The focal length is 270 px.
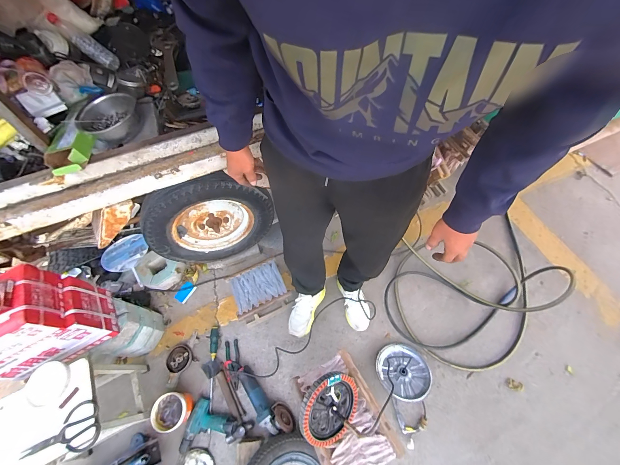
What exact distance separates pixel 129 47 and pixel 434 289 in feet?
5.286

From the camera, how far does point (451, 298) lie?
122.6cm

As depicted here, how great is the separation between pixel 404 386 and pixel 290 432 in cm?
45.9

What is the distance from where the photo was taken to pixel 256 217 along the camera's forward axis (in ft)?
3.802

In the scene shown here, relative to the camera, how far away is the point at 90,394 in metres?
0.796

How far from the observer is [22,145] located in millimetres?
790

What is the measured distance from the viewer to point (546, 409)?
104.2 centimetres

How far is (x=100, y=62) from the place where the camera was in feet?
3.007

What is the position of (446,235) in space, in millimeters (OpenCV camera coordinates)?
(259, 5, 504)

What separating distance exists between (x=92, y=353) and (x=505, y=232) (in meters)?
1.841

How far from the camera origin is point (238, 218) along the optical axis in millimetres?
1175

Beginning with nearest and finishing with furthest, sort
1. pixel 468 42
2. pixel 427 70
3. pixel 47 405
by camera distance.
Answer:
pixel 468 42, pixel 427 70, pixel 47 405

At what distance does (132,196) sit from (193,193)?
18.3cm

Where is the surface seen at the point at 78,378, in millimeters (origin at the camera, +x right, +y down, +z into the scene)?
(-709, 446, 815)

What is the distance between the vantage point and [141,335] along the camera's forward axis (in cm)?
109.6

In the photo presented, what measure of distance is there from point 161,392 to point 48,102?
109.9cm

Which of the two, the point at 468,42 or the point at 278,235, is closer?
the point at 468,42

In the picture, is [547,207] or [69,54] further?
[547,207]

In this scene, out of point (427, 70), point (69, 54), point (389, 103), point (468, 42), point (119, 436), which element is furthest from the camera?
point (119, 436)

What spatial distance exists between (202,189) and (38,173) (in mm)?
432

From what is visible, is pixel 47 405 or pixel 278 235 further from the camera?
pixel 278 235

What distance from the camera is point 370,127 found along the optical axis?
10.02 inches

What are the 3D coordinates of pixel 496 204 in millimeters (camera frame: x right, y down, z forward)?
(299, -44, 426)
